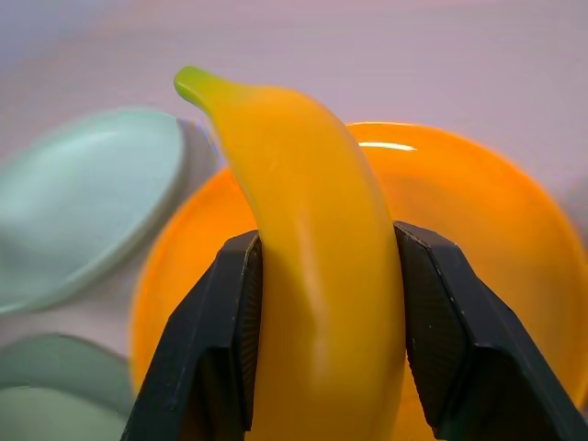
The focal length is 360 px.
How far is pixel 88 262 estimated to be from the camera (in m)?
0.225

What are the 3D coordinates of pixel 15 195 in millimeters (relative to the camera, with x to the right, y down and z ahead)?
(-224, -20, 292)

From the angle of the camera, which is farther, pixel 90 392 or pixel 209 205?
pixel 209 205

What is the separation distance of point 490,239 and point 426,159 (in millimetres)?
59

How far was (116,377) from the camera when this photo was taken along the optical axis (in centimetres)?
17.1

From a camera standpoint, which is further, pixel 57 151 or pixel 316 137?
pixel 57 151

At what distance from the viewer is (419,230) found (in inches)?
3.49

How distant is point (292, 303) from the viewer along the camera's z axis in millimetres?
84

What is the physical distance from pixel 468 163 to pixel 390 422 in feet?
0.499

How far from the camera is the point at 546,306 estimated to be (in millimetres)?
142

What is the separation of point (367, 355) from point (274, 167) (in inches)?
2.07

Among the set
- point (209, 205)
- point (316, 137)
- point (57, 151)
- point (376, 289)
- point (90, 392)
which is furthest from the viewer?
point (57, 151)

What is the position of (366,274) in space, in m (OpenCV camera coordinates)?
(0.018, 0.013, 0.084)

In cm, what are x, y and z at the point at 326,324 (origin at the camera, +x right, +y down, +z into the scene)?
(0.8, 2.3, 8.0)

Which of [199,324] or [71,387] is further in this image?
[71,387]

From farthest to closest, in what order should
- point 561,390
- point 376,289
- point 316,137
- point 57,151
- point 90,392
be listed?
point 57,151
point 90,392
point 316,137
point 376,289
point 561,390

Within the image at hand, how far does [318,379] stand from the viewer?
0.257ft

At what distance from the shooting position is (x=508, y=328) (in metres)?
0.061

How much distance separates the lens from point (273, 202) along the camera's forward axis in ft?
0.312

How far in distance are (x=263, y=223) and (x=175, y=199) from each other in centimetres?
17.0

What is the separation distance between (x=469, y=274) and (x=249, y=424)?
0.167 feet

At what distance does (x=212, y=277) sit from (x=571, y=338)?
135mm

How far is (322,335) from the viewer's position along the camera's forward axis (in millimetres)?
79
